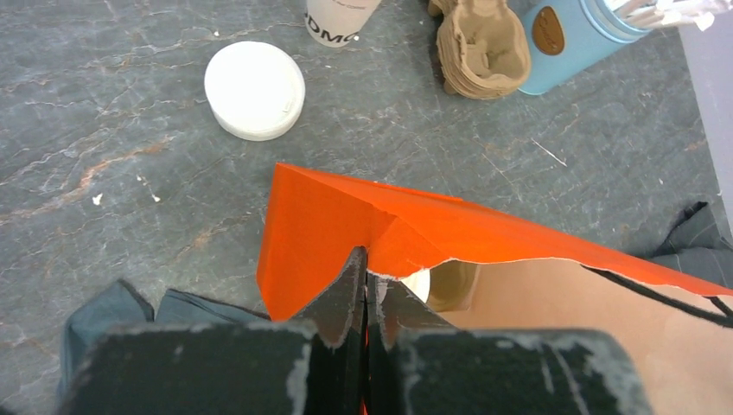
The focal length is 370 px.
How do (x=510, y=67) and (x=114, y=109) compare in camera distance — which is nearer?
(x=114, y=109)

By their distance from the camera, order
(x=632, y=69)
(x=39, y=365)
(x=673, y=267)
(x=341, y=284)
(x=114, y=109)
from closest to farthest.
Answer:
(x=341, y=284) < (x=39, y=365) < (x=114, y=109) < (x=673, y=267) < (x=632, y=69)

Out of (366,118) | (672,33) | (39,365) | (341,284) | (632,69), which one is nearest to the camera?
(341,284)

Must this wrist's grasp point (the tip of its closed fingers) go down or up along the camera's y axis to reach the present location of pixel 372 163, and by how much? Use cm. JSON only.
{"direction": "up", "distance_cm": 7.1}

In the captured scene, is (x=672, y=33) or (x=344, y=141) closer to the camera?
(x=344, y=141)

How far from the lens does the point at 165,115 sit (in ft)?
1.21

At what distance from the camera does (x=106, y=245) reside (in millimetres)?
335

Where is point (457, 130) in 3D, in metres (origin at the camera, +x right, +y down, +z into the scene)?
(0.110, -0.100, 0.482)

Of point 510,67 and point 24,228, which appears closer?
point 24,228

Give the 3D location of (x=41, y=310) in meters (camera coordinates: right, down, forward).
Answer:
(-0.280, 0.086, 0.313)

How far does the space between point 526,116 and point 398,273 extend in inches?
18.92

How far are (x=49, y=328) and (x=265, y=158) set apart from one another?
237mm

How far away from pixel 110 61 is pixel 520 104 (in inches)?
19.39

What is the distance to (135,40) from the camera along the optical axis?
36.9 cm

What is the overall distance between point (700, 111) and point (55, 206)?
0.95 metres

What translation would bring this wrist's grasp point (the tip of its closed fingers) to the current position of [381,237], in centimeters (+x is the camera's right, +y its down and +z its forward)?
(0.5, -0.8, -1.5)

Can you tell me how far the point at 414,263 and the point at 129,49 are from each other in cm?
39.4

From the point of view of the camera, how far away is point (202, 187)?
1.213 ft

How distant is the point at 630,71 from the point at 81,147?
771 millimetres

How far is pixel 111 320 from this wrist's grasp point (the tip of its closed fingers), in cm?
27.5

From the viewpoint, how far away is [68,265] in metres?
0.32

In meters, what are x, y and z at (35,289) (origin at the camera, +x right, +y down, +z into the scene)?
(-0.286, 0.068, 0.314)

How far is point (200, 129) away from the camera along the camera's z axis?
37.7 cm

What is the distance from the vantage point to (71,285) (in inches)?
12.68

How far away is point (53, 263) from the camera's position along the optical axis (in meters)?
0.32

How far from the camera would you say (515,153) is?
50.8cm

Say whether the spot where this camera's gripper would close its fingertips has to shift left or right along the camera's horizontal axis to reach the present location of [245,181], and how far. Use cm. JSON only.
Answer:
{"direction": "left", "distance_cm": 12.8}
